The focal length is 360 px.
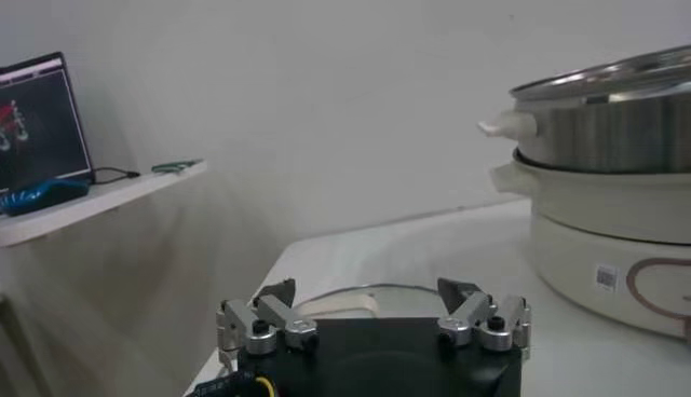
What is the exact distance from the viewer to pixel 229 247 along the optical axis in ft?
2.706

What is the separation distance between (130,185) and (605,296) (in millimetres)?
564

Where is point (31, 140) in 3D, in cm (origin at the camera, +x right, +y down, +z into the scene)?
(-62.8, -12.7, 70.7)

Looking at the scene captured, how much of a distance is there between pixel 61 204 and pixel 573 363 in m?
0.592

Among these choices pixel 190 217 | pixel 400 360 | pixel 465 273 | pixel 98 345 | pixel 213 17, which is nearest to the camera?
pixel 400 360

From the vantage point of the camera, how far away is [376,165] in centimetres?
71.9

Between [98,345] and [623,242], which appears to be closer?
[623,242]

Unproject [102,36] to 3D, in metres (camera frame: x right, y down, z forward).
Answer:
(-0.501, -0.346, 0.726)

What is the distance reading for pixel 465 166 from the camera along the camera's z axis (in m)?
0.693

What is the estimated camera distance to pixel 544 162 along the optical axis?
0.338 m

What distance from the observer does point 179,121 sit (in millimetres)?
754

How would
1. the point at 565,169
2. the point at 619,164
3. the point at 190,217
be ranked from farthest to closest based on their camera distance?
1. the point at 190,217
2. the point at 565,169
3. the point at 619,164

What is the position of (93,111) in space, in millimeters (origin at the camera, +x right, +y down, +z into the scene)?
(-555, -204, 776)

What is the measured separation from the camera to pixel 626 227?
28.3cm

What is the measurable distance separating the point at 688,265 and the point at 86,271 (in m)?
1.129

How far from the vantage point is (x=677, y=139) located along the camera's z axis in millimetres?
241

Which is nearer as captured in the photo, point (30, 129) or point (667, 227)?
point (667, 227)

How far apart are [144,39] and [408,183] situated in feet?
2.001

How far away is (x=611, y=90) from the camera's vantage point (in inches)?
10.25

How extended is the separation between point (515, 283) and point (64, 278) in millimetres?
1069

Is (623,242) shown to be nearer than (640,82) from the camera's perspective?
No

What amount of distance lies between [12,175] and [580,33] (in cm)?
111.0

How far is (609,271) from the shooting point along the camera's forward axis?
0.998ft
